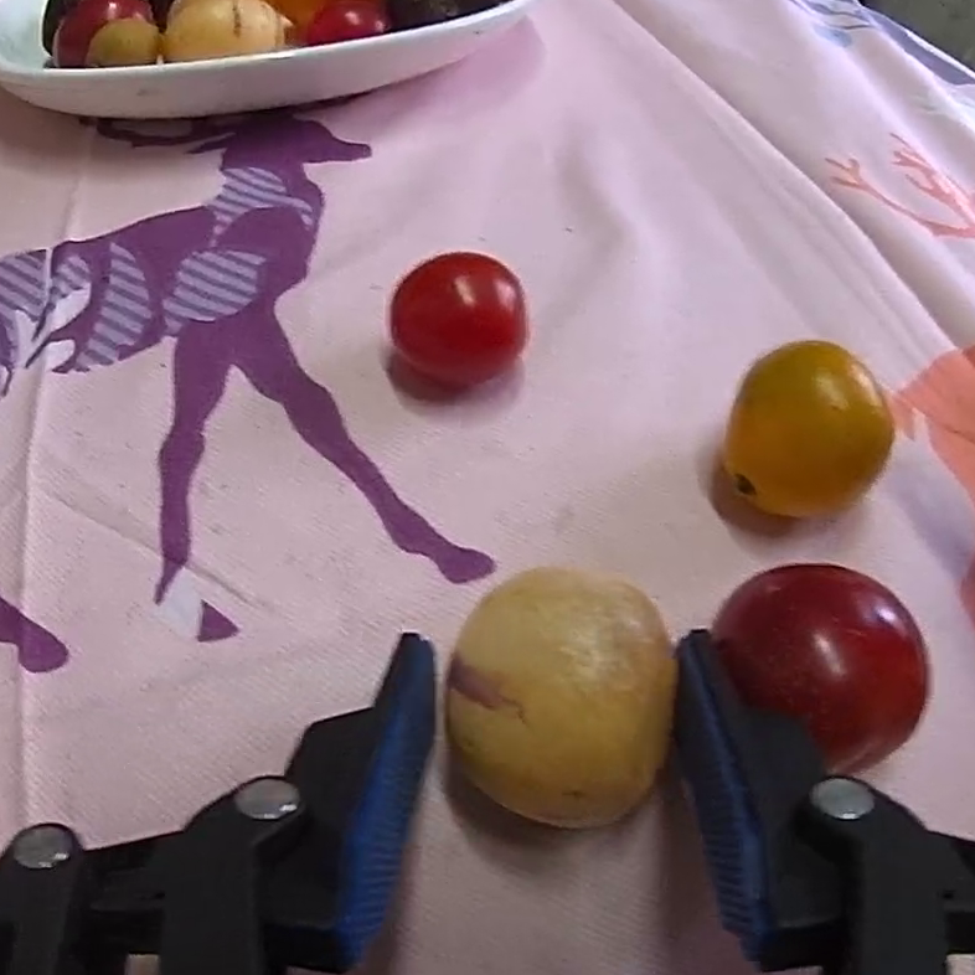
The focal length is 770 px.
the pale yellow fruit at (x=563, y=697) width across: 1.2 in
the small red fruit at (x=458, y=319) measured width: 1.2 in
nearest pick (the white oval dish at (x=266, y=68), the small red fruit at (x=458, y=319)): The small red fruit
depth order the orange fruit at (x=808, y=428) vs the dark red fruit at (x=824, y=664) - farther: The orange fruit
